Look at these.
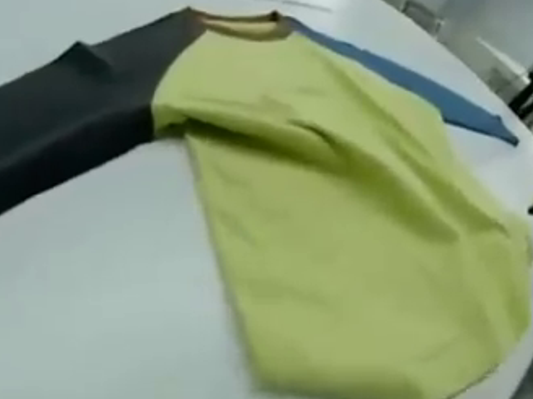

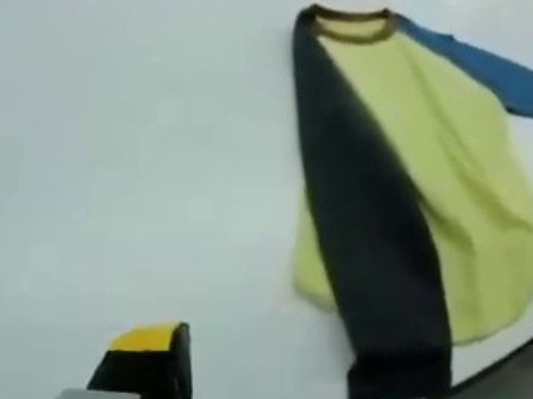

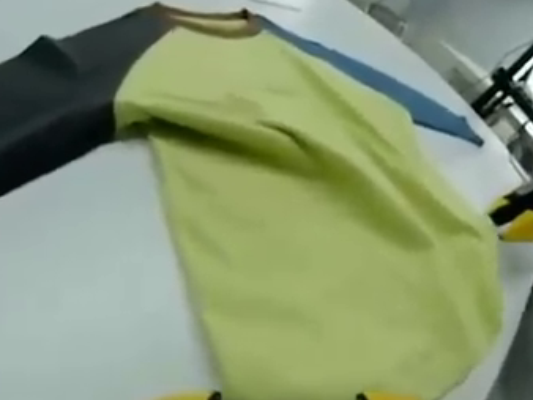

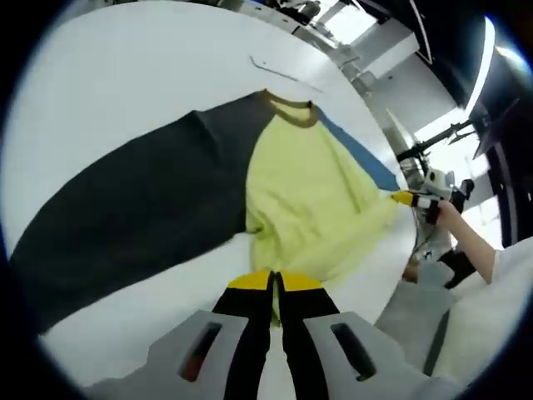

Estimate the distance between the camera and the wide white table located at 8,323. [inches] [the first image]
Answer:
Around 4.4 in.
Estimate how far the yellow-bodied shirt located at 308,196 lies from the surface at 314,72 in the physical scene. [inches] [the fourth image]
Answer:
Around 20.5 in.
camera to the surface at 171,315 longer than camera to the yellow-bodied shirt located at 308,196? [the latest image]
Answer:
No.
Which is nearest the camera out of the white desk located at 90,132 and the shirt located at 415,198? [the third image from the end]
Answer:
The shirt.
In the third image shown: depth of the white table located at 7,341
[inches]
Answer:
Around 3.6 in.
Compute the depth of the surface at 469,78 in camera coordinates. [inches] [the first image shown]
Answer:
Around 26.4 in.
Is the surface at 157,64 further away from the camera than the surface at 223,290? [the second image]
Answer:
Yes.
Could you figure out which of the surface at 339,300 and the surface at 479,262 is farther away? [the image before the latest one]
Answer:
The surface at 479,262.
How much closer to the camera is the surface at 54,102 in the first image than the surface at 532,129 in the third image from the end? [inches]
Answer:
5.4 in.
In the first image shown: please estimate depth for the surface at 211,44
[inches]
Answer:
Around 12.0 in.
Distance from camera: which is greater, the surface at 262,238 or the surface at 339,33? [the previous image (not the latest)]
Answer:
The surface at 339,33.
